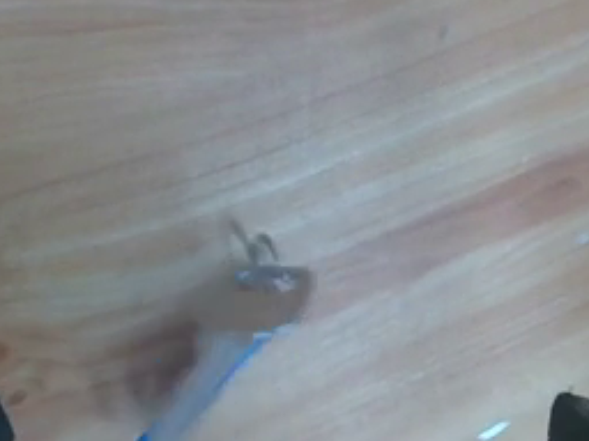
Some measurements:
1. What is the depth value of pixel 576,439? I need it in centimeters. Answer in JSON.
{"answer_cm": 13.4}
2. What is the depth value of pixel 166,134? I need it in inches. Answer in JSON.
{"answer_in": 8.5}
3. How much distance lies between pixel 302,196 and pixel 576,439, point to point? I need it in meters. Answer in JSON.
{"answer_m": 0.107}
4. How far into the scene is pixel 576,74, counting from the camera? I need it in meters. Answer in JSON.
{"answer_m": 0.246}
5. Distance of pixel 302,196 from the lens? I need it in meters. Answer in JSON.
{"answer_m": 0.228}
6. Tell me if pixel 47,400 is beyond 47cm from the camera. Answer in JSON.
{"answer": false}
